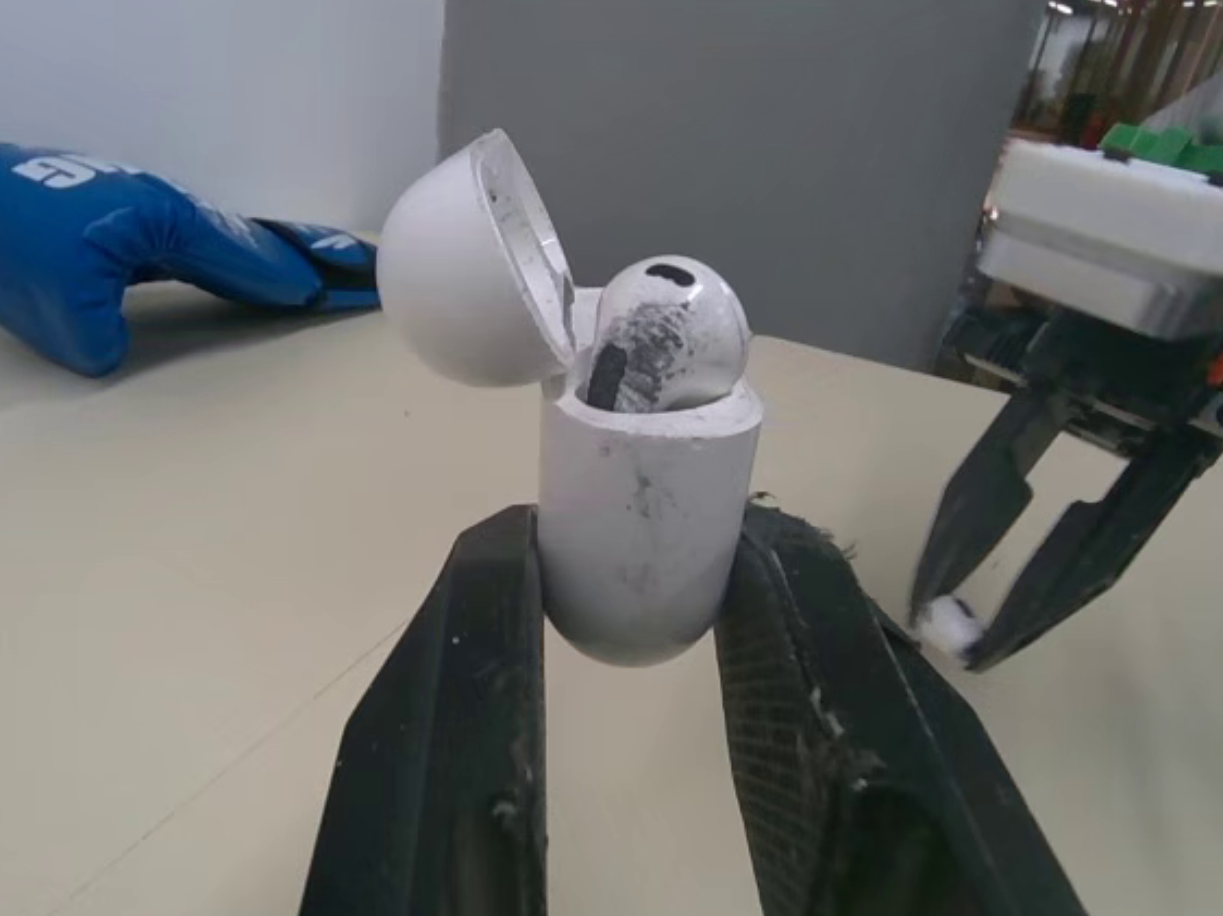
Q: Compute the depth of the lid seen at (x=473, y=262) in camera coordinates. Give it in centimetres. Roughly is fine.
A: 7 centimetres
Q: For a 3 centimetres opening, is the lid seen at (x=473, y=262) narrow enough? (yes/no)
A: yes
